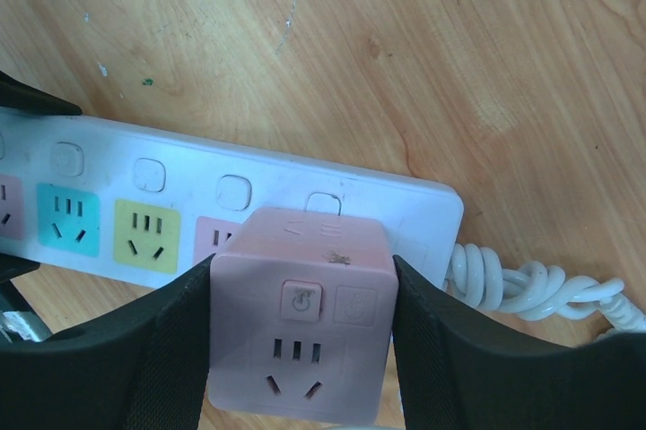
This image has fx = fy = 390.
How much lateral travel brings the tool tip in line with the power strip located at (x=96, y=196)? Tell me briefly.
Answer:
Maybe 0.103 m to the left.
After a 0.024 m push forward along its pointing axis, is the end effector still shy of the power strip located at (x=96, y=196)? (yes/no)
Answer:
yes
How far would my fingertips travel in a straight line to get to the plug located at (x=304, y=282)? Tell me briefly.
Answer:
I'd put it at 0.031 m.
